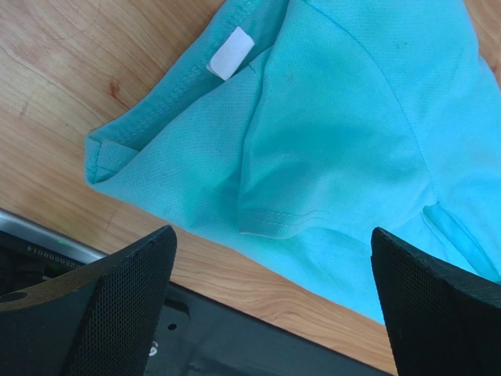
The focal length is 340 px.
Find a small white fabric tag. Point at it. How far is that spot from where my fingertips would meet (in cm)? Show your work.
Where the fingertips would meet: pixel (272, 234), depth ≈ 14.9 cm
Small white fabric tag: pixel (231, 54), depth ≈ 18.4 cm
Forward = object depth − fingertip depth = 18.4 − 14.9 = 3.5 cm
Right of the fingertips ≈ -2.3 cm
Down from the fingertips ≈ -9.3 cm
Total distance = √(forward² + right² + down²) = √(3.5² + (-2.3)² + (-9.3)²) = 10.2 cm
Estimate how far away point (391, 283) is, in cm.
12.1
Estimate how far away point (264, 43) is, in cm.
19.2
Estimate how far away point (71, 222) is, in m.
0.20
